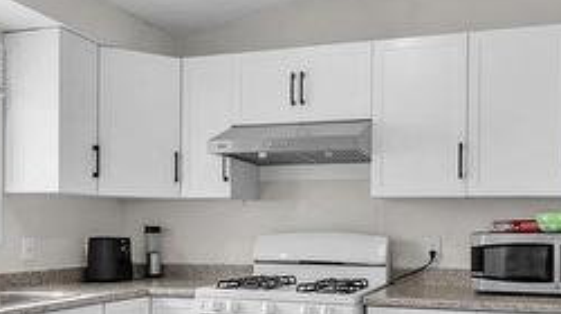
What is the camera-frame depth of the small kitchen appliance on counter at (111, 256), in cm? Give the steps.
Opposite edges: (85, 259), (132, 259)
True size across the line of sight ≈ 26.4 cm
Apparent size = 132 - 85 = 47 px
Focal length ≈ 550 px
Distance = focal length × true size / apparent size = 550 × 26.4 / 47 = 308.9 cm
